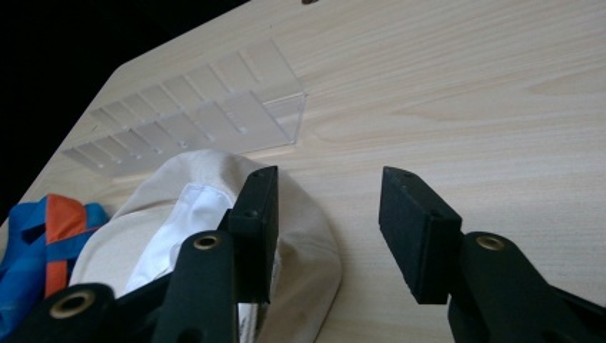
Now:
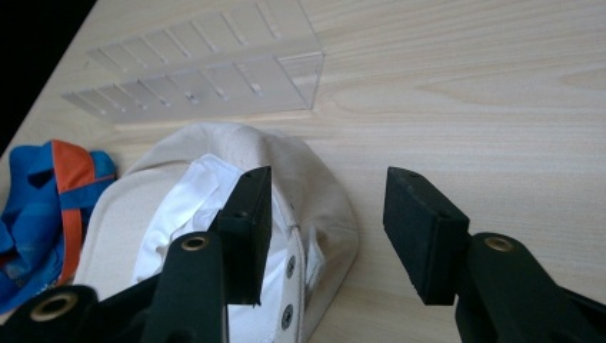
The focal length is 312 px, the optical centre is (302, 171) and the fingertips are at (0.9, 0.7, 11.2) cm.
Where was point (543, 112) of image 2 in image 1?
[516, 120]
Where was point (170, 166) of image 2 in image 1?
[156, 207]
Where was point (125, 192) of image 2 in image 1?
[110, 237]
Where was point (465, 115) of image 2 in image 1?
[440, 132]
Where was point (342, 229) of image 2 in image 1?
[318, 248]
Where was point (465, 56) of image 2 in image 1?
[435, 80]
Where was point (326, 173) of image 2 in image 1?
[305, 198]
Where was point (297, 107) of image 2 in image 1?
[281, 144]
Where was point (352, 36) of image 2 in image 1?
[330, 76]
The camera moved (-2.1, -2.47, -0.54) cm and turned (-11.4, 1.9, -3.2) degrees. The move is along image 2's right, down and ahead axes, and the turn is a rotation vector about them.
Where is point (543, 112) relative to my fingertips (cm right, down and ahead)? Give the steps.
In image 1: (516, 120)
Lens distortion: small
With the camera's turn undone = (516, 120) rotated by (11.4, -1.9, 3.2) degrees = (516, 68)
Disparity in y = 68 - 112 = -44 px
Pixels from centre = 68 - 171 = -103 px
Depth = (focal length * move down - pixels from centre * move ahead) / disparity = (312 * (-2.47) - (-103) * (-0.54)) / (-44) = (-770.64 - 55.62) / (-44) = -826.26 / (-44) = 18.8 cm
Right of the camera: about 14.7 cm
Down from the camera: about -3.6 cm
From the fingertips = (right, down, depth) - fingertips = (14.7, -3.6, 18.8) - (0.9, 0.7, 11.2) = (13.8, -4.3, 7.6) cm
Between the fingers? no
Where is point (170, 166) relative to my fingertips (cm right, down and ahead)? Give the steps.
In image 1: (156, 207)
Lens distortion: small
With the camera's turn undone = (156, 207) rotated by (11.4, -1.9, 3.2) degrees = (143, 136)
Disparity in y = 136 - 166 = -30 px
Pixels from centre = 136 - 171 = -35 px
Depth = (focal length * move down - pixels from centre * move ahead) / disparity = (312 * (-2.47) - (-35) * (-0.54)) / (-30) = (-770.64 - 18.9) / (-30) = -789.54 / (-30) = 26.3 cm
Right of the camera = (x - centre x) * depth / focal length = (170 - 302) * 26.3 / 312 = -11.1 cm
Down from the camera = (y - centre y) * depth / focal length = (166 - 171) * 26.3 / 312 = -0.4 cm
From the fingertips = (right, down, depth) - fingertips = (-11.1, -0.4, 26.3) - (0.9, 0.7, 11.2) = (-12.0, -1.1, 15.1) cm
Between the fingers? no
